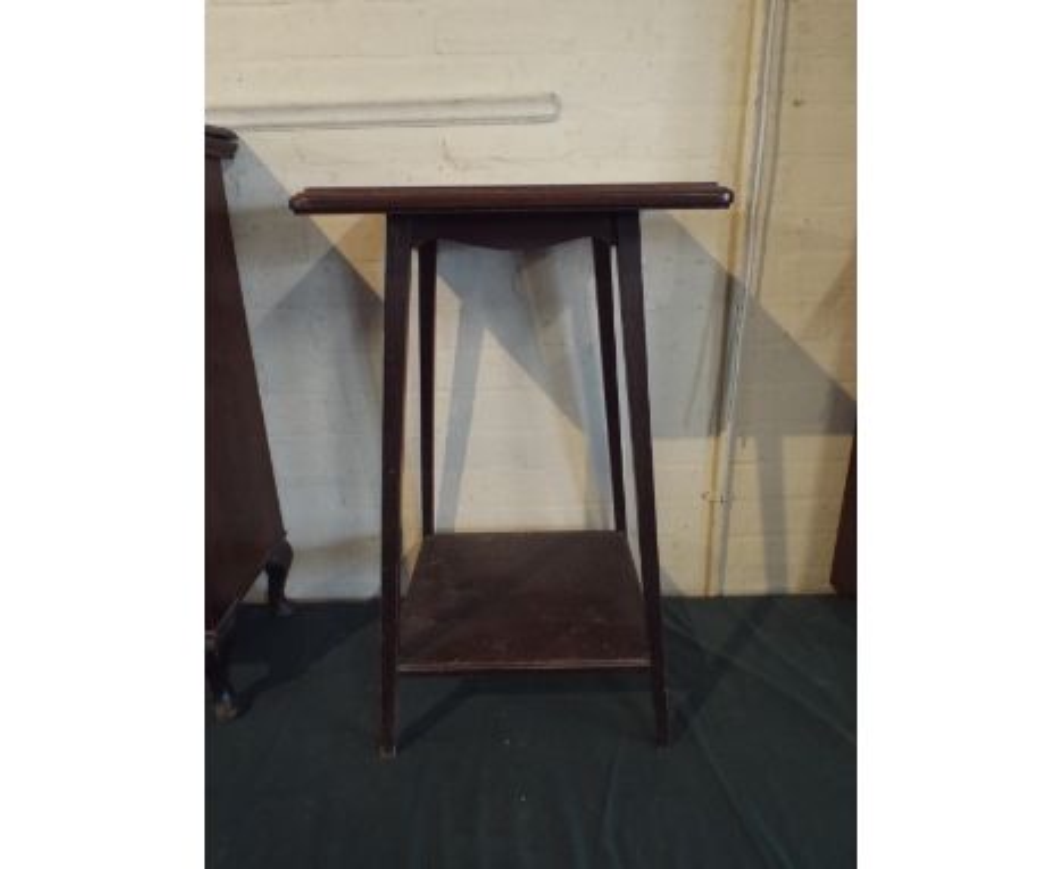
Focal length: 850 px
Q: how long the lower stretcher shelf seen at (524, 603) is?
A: It's about 12.6 inches long.
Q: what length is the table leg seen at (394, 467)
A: Around 23.9 inches, longest side.
